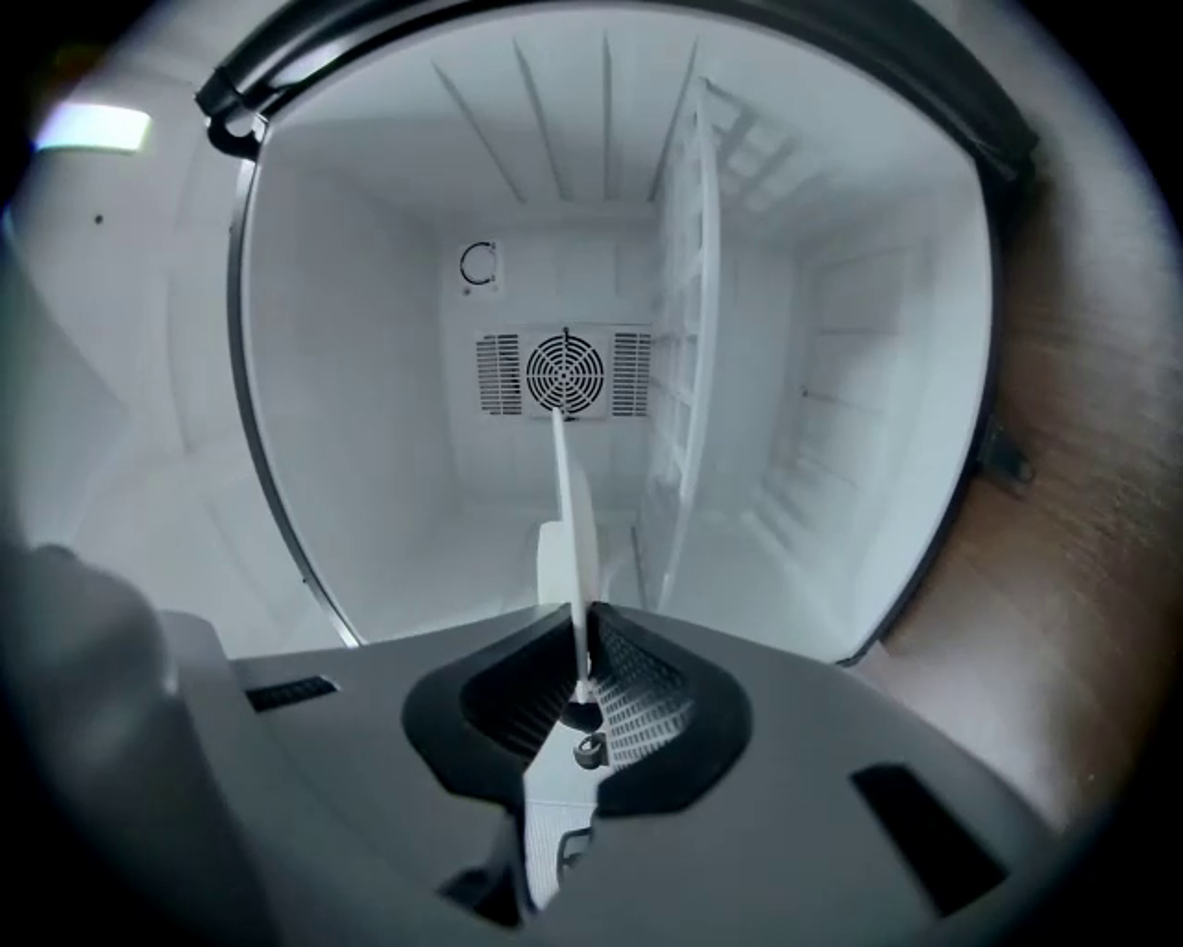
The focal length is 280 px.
the fan grille width = 8.3 cm
